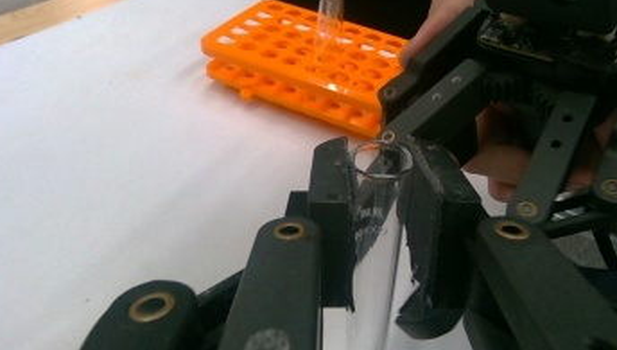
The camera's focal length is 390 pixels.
Which one is less deep in the scene, the spot at pixel (x=61, y=110) or the spot at pixel (x=452, y=228)? Reply in plain English.
Answer: Looking at the spot at pixel (x=61, y=110) and the spot at pixel (x=452, y=228), what sits nearer the lens is the spot at pixel (x=452, y=228).
Which one is less deep in the scene, the spot at pixel (x=341, y=182) or the spot at pixel (x=8, y=343)? Reply in plain English.
Answer: Looking at the spot at pixel (x=341, y=182) and the spot at pixel (x=8, y=343), what sits nearer the lens is the spot at pixel (x=341, y=182).
Which one is less deep in the scene, the spot at pixel (x=29, y=83) or the spot at pixel (x=164, y=35)? Reply in plain English.
Answer: Looking at the spot at pixel (x=29, y=83) and the spot at pixel (x=164, y=35), what sits nearer the lens is the spot at pixel (x=29, y=83).
Using depth, how far is the spot at pixel (x=164, y=35) from the spot at pixel (x=29, y=83) (meters)? Reply in plain English.
Answer: The distance separating the spot at pixel (x=164, y=35) and the spot at pixel (x=29, y=83) is roughly 0.142 m.
Not the pixel distance, the real one: how far is the spot at pixel (x=508, y=245) from the spot at pixel (x=61, y=110) (meters)? Reply in plain English.
Answer: The 3D distance between the spot at pixel (x=508, y=245) and the spot at pixel (x=61, y=110) comes to 0.372 m.
Find the distance between the spot at pixel (x=508, y=245) and the camera. Report lengths in meters. Reply in plain English.
Answer: The spot at pixel (x=508, y=245) has a depth from the camera of 0.066 m.
How far is the spot at pixel (x=341, y=182) to the spot at pixel (x=8, y=343) (meters)? Reply in plain English.
Answer: distance from the spot at pixel (x=341, y=182) to the spot at pixel (x=8, y=343) is roughly 0.219 m
